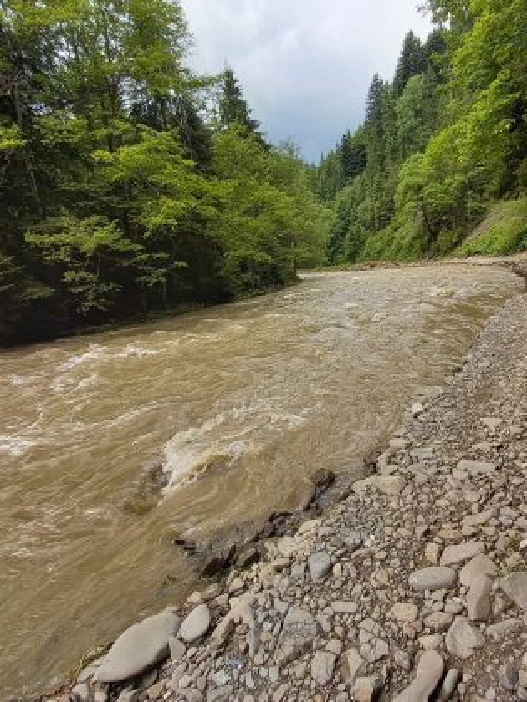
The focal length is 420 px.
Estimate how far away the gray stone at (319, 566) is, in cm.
288.7
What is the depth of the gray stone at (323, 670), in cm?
217.9
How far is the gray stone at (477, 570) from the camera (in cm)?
262.1
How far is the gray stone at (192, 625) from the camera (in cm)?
256.5
